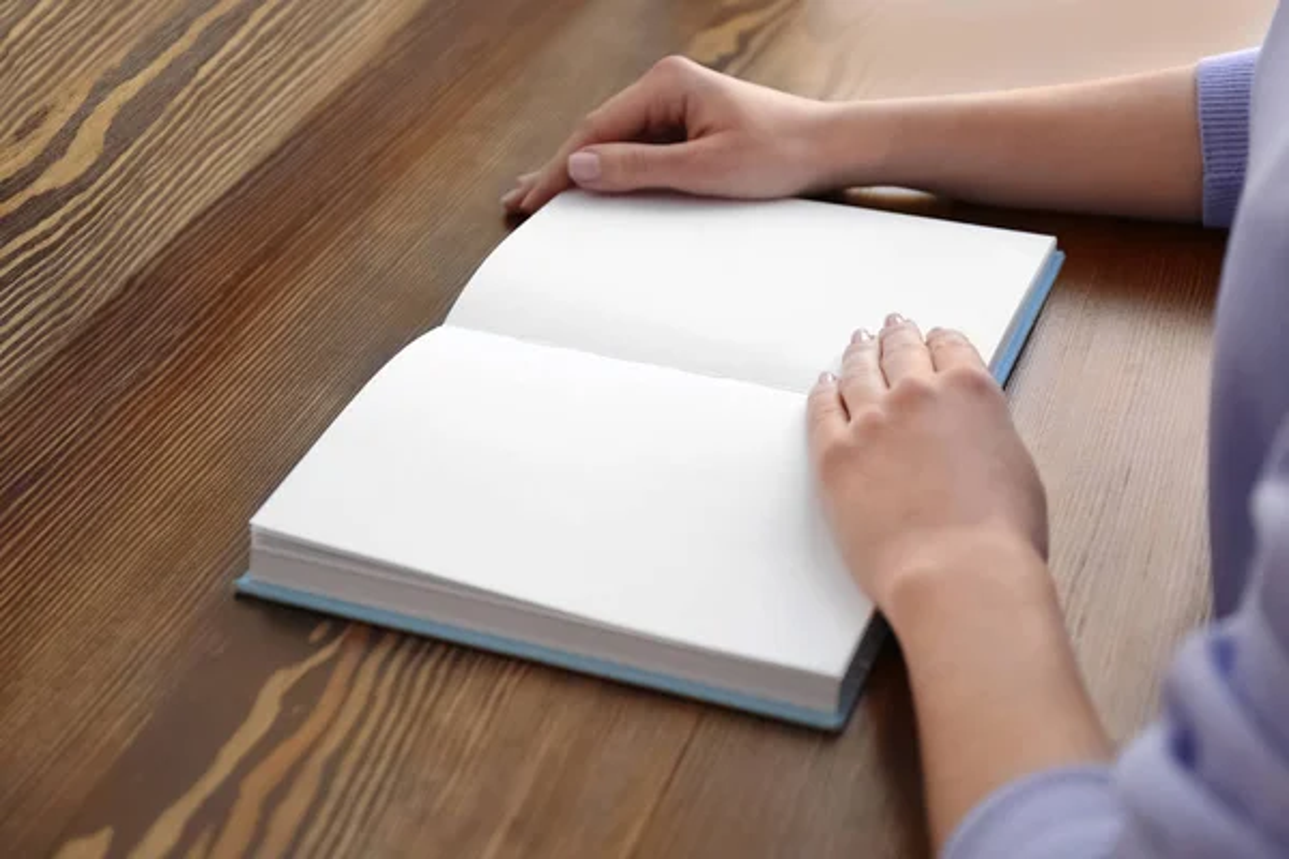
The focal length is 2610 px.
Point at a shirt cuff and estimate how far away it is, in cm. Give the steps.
Location: (1223, 129)
Opposite edges: (1219, 226), (1227, 54)
Apparent size = sqrt((1227 - 1219)^2 + (226 - 54)^2) = 172 px
True size: about 6.9 cm
Depth = focal length * true size / apparent size = 2610 * 6.9 / 172 = 104.7 cm
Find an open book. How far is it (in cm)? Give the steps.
Location: (632, 443)
Opposite edges: (245, 591), (1058, 256)
Apparent size = sqrt((1058 - 245)^2 + (591 - 256)^2) = 879 px
True size: about 30.8 cm
Depth = focal length * true size / apparent size = 2610 * 30.8 / 879 = 91.5 cm
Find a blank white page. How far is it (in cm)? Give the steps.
Location: (585, 497)
Opposite edges: (327, 432), (869, 604)
Apparent size = sqrt((869 - 327)^2 + (604 - 432)^2) = 569 px
True size: about 19.5 cm
Depth = focal length * true size / apparent size = 2610 * 19.5 / 569 = 89.4 cm
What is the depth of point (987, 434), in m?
0.886
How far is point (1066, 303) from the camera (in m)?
1.011
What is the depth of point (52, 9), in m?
1.258
